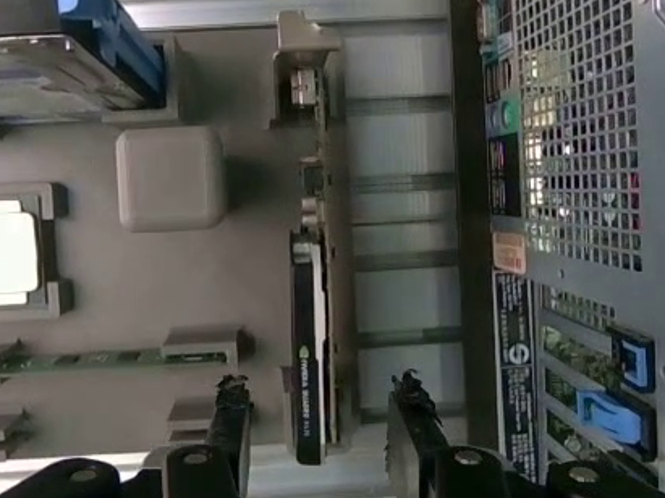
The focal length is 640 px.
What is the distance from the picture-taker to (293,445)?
262 mm

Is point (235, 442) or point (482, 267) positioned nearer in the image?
point (235, 442)

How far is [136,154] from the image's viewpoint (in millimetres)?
172

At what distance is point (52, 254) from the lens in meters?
0.303

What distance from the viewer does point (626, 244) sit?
0.201 metres

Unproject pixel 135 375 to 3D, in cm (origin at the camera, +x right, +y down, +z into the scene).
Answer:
(-9.8, 6.3, 31.2)

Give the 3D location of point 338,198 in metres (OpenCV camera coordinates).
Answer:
(0.003, -0.026, 0.320)

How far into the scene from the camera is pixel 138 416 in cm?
31.4

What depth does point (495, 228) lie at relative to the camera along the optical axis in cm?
30.9

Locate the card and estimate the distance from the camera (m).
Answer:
(309, 337), 0.248 m

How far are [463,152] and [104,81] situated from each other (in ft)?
0.571

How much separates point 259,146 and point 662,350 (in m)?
0.198

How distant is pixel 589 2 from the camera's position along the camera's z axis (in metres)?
0.208

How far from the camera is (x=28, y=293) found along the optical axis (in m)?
0.294

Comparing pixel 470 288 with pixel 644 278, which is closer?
pixel 644 278

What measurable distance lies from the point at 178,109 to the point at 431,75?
0.430 ft

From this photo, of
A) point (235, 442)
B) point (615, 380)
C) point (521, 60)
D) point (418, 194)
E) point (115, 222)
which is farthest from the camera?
point (418, 194)

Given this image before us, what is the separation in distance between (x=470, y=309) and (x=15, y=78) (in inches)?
9.02
